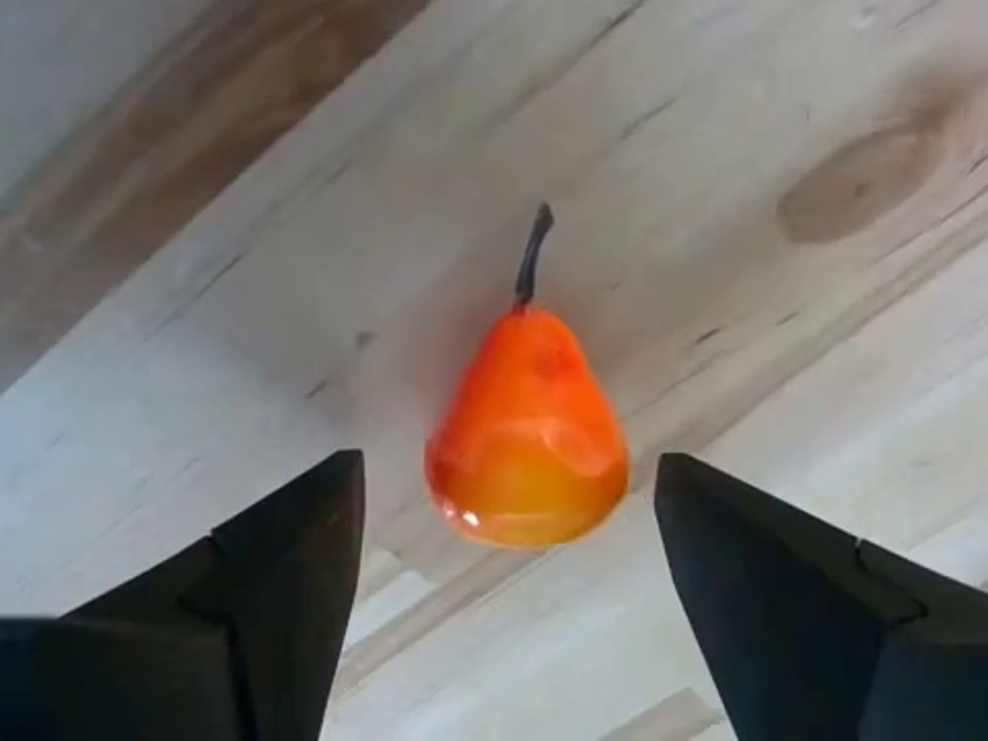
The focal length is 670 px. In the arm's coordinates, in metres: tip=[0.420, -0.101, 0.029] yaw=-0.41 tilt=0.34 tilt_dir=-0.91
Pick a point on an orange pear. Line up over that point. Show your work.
Orange pear: pixel (523, 437)
Where the gripper would land: (513, 494)
Error right in the image ≈ -0.002 m
Error up in the image ≈ 0.015 m
Image right, in the arm's axes = (cos(yaw), sin(yaw)) = (cos(-0.41), sin(-0.41)) = (0.917, -0.399)
Image up, in the arm's axes = (-sin(yaw), cos(yaw)) = (0.399, 0.917)
Move = error right × image right + error up × image up = -0.002 × (0.917, -0.399) + 0.015 × (0.399, 0.917) = (0.004, 0.015) m
Target = tip + move = (0.420, -0.101) + (0.004, 0.015) = (0.424, -0.086) m
Distance to move = √(0.004² + 0.015²) = 0.016 m
Lined up before moving (within 0.02 m)? 0.016 < 0.02, so yes
